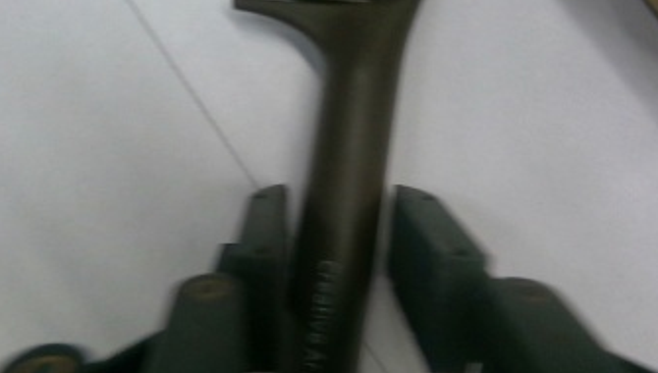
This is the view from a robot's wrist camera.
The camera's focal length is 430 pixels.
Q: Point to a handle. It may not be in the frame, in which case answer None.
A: (348,163)
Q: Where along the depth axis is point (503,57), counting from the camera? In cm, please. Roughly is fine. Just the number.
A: 12
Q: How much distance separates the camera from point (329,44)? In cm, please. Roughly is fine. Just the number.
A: 10
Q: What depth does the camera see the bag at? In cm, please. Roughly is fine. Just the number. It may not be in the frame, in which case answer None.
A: None
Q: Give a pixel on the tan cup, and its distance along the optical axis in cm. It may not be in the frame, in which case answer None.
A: None
